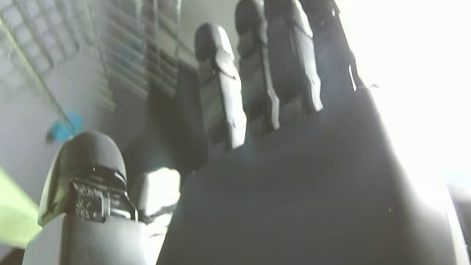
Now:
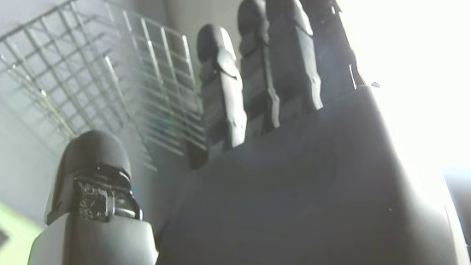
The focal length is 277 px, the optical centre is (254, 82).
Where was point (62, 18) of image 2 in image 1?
out of view
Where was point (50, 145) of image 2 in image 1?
out of view
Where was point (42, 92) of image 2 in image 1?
out of view
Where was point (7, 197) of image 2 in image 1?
out of view
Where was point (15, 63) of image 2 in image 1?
out of view
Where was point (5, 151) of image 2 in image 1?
out of view
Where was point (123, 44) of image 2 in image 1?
out of view
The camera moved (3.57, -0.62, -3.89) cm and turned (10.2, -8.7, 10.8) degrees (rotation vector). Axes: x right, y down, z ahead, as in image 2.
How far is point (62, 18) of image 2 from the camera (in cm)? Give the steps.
Same point in image 1: out of view, so can't triangulate
Depth by eye ≈ 31.2 cm
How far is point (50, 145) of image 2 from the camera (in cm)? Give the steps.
Same point in image 1: out of view, so can't triangulate
Depth by eye ≈ 37.0 cm
